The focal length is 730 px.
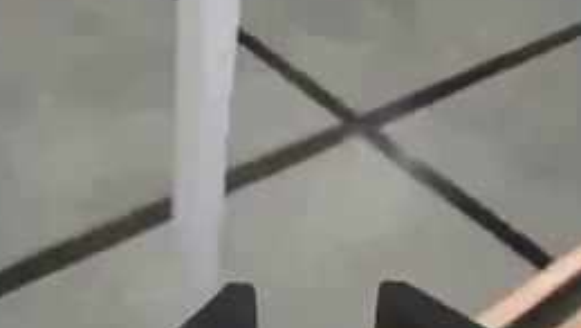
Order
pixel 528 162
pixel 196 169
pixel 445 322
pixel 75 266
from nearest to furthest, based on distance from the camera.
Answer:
pixel 445 322 → pixel 196 169 → pixel 75 266 → pixel 528 162

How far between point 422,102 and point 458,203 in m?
0.534

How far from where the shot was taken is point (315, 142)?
7.457 feet

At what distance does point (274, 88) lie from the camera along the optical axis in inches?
98.85

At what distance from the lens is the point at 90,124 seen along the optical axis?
2.113m

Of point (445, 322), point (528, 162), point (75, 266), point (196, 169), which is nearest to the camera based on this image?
point (445, 322)

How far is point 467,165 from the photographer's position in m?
2.266

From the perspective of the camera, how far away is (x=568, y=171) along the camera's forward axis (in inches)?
90.05

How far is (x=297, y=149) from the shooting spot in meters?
2.243

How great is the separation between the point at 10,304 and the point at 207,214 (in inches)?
45.39

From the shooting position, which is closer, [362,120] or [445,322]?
[445,322]

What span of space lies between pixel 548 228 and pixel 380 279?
22.12 inches

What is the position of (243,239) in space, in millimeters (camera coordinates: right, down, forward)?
(-124, 197, 1892)

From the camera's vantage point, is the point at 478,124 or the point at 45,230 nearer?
the point at 45,230

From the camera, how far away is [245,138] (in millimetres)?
2263

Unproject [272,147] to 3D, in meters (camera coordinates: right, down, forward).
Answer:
(-0.056, -0.050, 2.232)

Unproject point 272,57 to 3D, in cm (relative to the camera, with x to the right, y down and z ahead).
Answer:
(-6.7, -38.5, 267.2)

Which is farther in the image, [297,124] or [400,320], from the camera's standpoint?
[297,124]

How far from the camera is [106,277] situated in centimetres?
164.7

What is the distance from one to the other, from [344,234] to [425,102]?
0.778m

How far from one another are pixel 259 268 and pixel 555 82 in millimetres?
1510

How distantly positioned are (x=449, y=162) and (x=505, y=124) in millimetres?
336

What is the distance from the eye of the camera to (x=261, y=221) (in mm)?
1956
